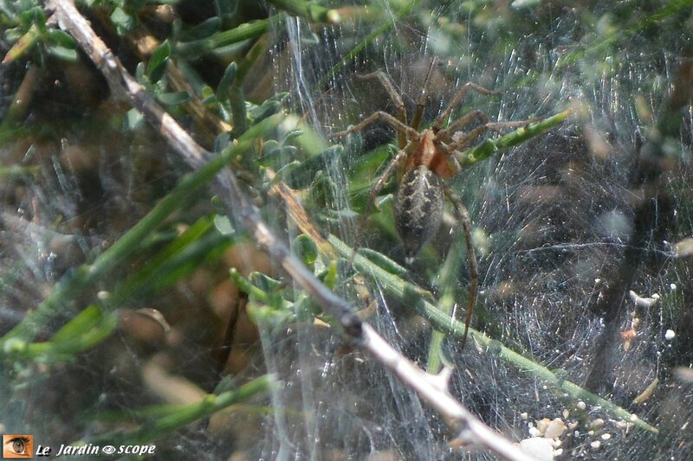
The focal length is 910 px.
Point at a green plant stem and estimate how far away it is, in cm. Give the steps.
Pixel: (481, 339)
Edges: (327, 240), (655, 432)
Span in pixels = sqrt((655 - 327)^2 + (432 - 240)^2) = 380 px
True span: about 3.8 cm
Depth = focal length * true span / span in pixels = 910 * 3.8 / 380 = 9.1 cm
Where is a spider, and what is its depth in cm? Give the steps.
Pixel: (428, 171)
Edges: (430, 65), (462, 342)
Span in pixels = sqrt((462 - 430)^2 + (342 - 65)^2) = 279 px
True span: about 3.0 cm
Depth = focal length * true span / span in pixels = 910 * 3.0 / 279 = 9.8 cm
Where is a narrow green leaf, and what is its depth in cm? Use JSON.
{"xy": [158, 62], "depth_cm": 8.1}
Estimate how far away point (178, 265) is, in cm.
8.6
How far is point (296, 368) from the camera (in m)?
0.087
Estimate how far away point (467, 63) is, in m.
0.101
